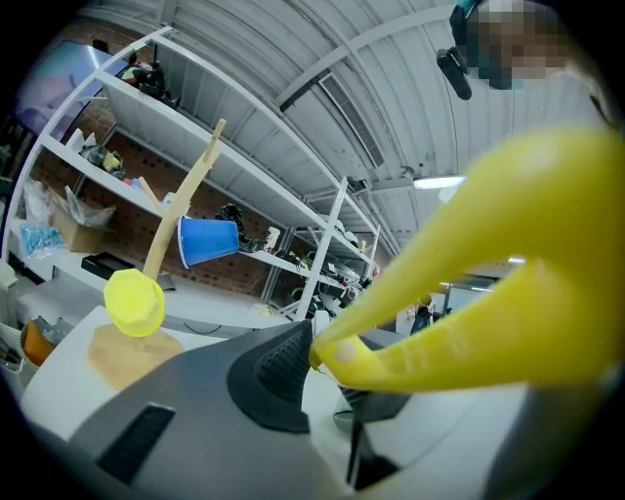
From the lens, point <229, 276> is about 1306 millimeters away.
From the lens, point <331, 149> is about 1700 millimeters away.
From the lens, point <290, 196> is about 942 millimeters away.
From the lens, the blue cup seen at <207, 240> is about 168 millimeters away.
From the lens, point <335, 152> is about 1733 millimeters away.
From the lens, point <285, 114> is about 1346 millimeters away.
